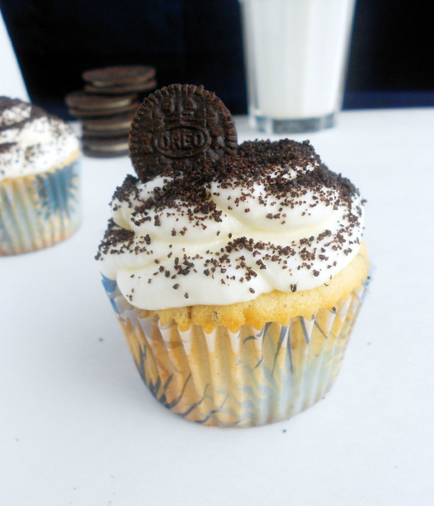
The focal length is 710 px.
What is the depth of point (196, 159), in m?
0.197
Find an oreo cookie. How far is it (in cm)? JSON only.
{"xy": [180, 129], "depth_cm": 19.6}
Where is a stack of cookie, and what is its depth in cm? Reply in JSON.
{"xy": [109, 106], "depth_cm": 38.2}
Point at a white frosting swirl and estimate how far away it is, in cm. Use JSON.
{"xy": [232, 236], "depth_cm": 18.3}
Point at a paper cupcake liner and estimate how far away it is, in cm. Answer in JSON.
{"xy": [239, 364], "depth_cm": 18.7}
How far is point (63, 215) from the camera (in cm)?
30.4
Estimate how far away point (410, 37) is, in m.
0.439
